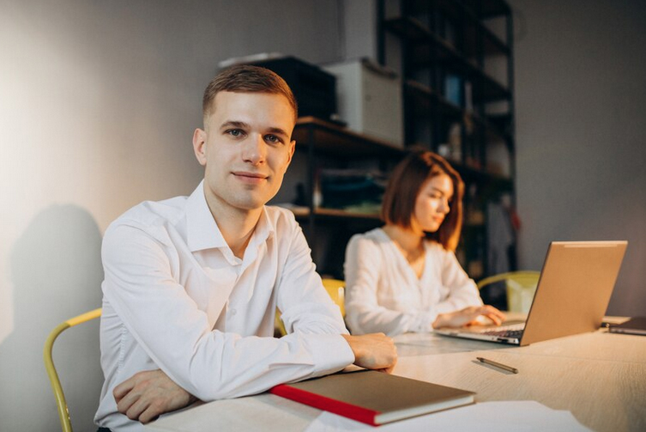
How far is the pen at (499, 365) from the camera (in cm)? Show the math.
Opposite edges: (475, 358), (518, 372)
True size across the line of sight ≈ 10.1 cm
Size in the image = sqrt((518 - 475)^2 + (372 - 358)^2) = 45 px
Focal length ≈ 550 px
Depth = focal length * true size / size in the image = 550 * 10.1 / 45 = 123.4 cm
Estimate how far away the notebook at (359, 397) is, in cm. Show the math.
Opposite edges: (271, 389), (474, 401)
True size across the line of sight ≈ 33.7 cm
Size in the image = sqrt((474 - 271)^2 + (401 - 389)^2) = 203 px
Depth = focal length * true size / size in the image = 550 * 33.7 / 203 = 91.3 cm
